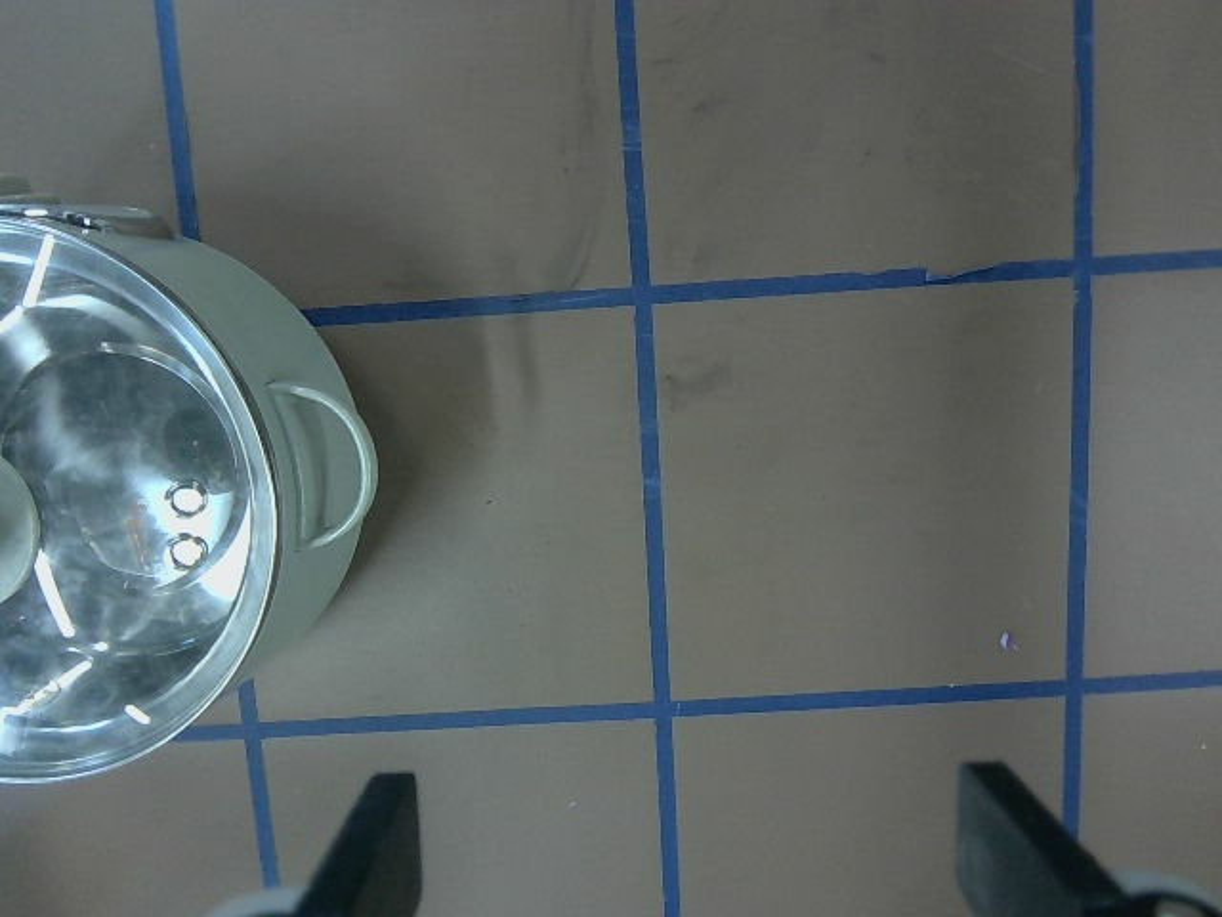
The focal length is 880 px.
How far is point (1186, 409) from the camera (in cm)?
48.2
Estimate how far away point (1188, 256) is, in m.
0.469
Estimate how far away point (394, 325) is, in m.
0.484
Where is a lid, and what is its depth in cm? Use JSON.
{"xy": [138, 507], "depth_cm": 43.3}
